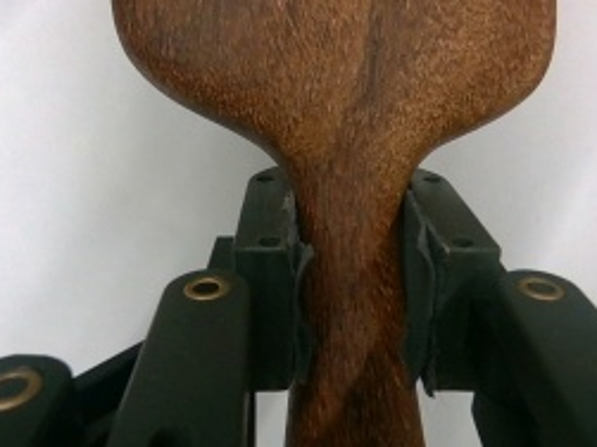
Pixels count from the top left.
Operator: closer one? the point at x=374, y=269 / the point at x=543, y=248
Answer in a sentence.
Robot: Weighing the point at x=374, y=269 against the point at x=543, y=248 for camera distance, the nearer is the point at x=374, y=269.
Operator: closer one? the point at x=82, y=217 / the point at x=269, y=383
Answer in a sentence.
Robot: Weighing the point at x=82, y=217 against the point at x=269, y=383 for camera distance, the nearer is the point at x=269, y=383.
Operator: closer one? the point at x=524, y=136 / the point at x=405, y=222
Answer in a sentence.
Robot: Weighing the point at x=524, y=136 against the point at x=405, y=222 for camera distance, the nearer is the point at x=405, y=222.
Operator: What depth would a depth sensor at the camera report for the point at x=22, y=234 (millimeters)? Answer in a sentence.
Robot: As far as I can tell, the point at x=22, y=234 is 157mm from the camera.
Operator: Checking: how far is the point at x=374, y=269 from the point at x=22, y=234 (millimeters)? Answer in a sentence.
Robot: The estimated distance from the point at x=22, y=234 to the point at x=374, y=269 is 121mm.
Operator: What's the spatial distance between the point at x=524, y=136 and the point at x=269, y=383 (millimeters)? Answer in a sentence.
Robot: Measured point to point, the point at x=524, y=136 and the point at x=269, y=383 are 129mm apart.
